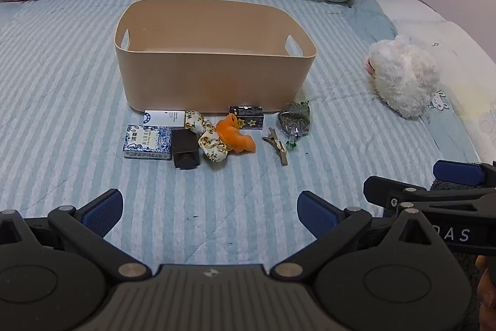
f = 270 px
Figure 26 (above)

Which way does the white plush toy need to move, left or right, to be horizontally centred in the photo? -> left
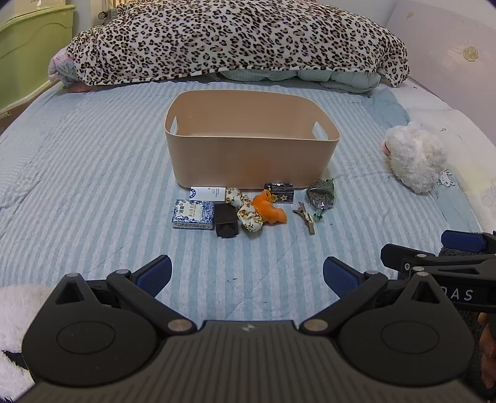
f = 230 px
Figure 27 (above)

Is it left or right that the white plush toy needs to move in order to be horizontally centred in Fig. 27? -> left
